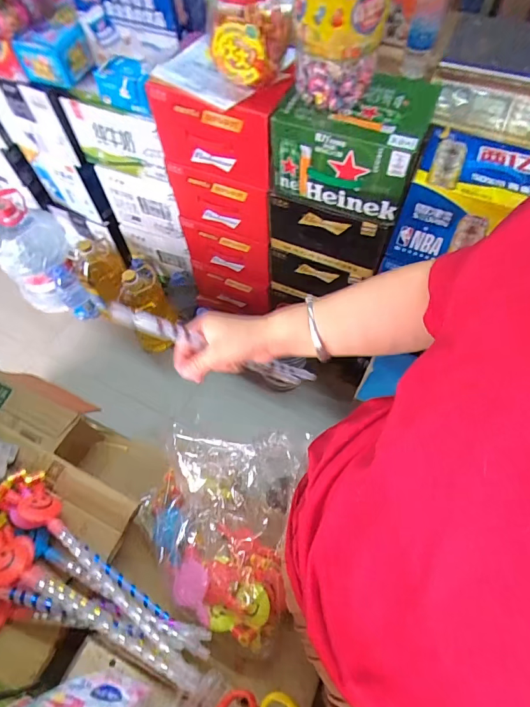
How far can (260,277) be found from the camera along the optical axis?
119.4 centimetres

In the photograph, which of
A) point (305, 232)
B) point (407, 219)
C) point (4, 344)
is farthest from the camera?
point (4, 344)

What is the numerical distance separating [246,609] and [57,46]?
1.30 meters

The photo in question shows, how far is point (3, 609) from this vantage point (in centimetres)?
54.5

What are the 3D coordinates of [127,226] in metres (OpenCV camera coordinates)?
(-0.479, -0.441, 1.422)

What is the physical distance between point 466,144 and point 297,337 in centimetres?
64.8

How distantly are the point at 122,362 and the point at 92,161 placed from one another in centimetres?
73.3

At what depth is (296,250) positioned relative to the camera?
3.420 feet

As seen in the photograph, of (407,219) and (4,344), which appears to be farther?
(4,344)

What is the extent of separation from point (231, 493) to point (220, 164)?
2.456 feet

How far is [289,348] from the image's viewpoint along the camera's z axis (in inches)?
18.60

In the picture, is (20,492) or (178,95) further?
(178,95)

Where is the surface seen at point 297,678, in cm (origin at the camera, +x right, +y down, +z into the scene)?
(4.1, 41.6, 52.5)

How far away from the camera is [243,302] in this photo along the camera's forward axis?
132.9 centimetres

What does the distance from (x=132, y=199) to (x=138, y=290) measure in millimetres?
284

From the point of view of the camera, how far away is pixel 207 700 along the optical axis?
458 millimetres

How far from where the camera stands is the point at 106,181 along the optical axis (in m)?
1.28

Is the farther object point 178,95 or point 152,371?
point 152,371

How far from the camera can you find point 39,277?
149.9 cm

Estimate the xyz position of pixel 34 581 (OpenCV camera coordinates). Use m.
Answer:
(-0.294, 0.290, 0.522)

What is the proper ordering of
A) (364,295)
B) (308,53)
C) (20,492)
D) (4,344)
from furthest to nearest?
(4,344) > (308,53) > (20,492) > (364,295)

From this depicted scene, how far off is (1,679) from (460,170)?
3.518 feet

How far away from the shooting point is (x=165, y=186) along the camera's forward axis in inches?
46.57
